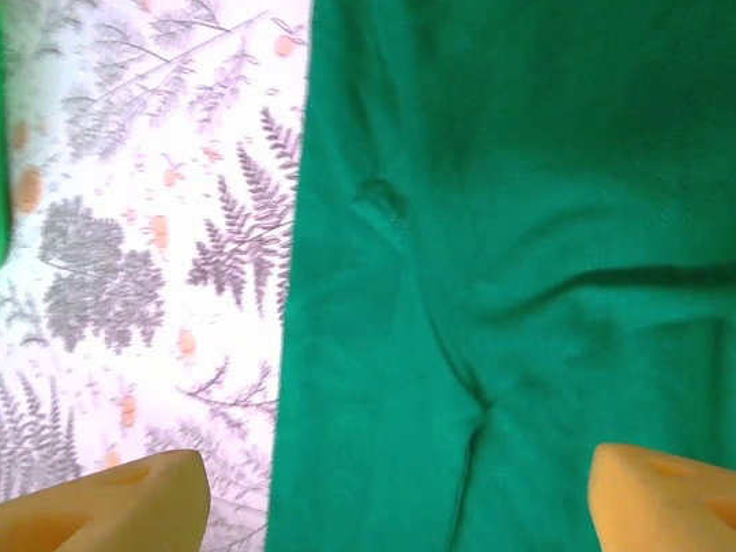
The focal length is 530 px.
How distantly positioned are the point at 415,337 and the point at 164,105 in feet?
0.590

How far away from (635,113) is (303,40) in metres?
0.134

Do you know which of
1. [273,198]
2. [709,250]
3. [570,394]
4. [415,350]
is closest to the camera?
[709,250]

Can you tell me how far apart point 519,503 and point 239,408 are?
0.422ft

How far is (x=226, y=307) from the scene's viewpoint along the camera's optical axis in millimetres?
240

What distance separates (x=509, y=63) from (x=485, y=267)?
6.0 cm

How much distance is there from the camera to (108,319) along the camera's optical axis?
0.294m

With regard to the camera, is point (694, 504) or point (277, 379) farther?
point (277, 379)

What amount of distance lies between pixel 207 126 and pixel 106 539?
21.1 cm

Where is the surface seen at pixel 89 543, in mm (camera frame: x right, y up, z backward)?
(-33, -31, -64)

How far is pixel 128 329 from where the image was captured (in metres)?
0.283

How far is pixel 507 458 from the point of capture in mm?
159

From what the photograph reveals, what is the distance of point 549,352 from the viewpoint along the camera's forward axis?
5.97 inches

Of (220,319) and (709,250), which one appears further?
(220,319)

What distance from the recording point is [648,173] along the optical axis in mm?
133

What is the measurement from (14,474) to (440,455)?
32.9 centimetres

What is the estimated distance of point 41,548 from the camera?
0.073 meters

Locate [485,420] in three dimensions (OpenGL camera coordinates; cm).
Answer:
(3.5, -4.3, -15.8)

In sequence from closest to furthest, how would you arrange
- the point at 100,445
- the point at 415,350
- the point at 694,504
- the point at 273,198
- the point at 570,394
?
the point at 694,504 < the point at 570,394 < the point at 415,350 < the point at 273,198 < the point at 100,445

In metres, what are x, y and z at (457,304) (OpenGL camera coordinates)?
(0.027, -0.009, -0.162)

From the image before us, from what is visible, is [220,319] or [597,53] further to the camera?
[220,319]

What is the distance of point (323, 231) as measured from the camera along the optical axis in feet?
0.653

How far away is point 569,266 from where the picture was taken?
0.468 ft
